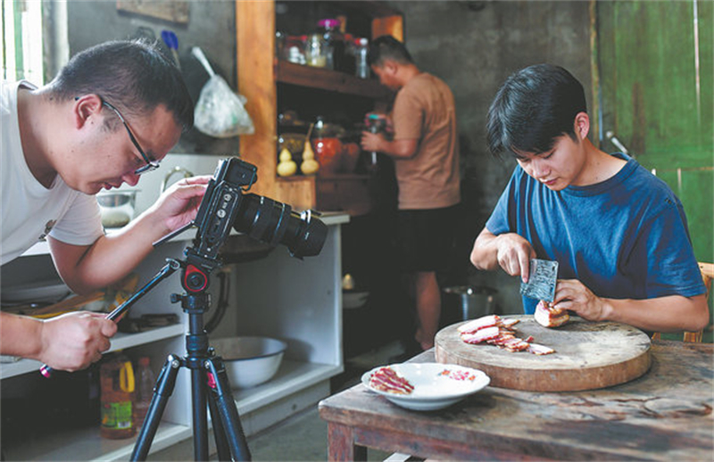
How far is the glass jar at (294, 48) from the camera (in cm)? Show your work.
Endpoints: (294, 35), (294, 63)
Actual span ≈ 15.2 cm
Span in the image = 63 − 35 = 28 px
Focal length ≈ 640 px
Depth = focal length × actual span / span in the image = 640 × 15.2 / 28 = 347.4 cm
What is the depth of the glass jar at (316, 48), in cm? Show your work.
Endpoints: (314, 33), (316, 67)
Actual span ≈ 19.3 cm
Span in the image = √((316 − 314)² + (67 − 33)²) = 34 px
Depth = focal length × actual span / span in the image = 640 × 19.3 / 34 = 363.3 cm
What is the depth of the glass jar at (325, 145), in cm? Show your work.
Endpoints: (323, 117), (321, 174)
Actual span ≈ 31.1 cm
Span in the image = √((323 − 321)² + (174 − 117)²) = 57 px
Depth = focal length × actual span / span in the image = 640 × 31.1 / 57 = 349.2 cm
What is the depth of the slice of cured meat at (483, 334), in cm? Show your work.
Endpoints: (462, 341), (500, 330)
Actual span ≈ 8.0 cm
Span in the image = √((500 − 462)² + (341 − 330)²) = 40 px
Depth = focal length × actual span / span in the image = 640 × 8.0 / 40 = 128.0 cm
